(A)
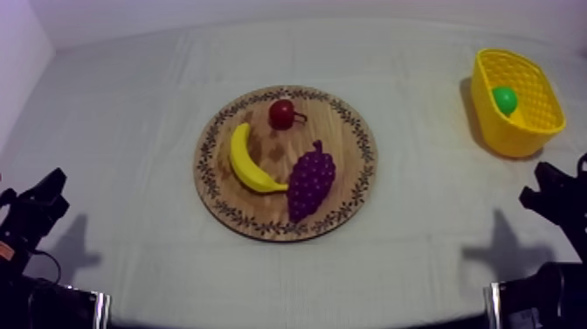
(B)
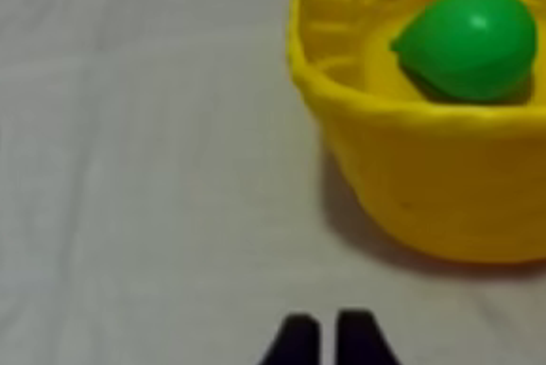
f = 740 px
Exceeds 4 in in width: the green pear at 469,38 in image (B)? no
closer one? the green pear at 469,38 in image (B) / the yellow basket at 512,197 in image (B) Closer: the yellow basket
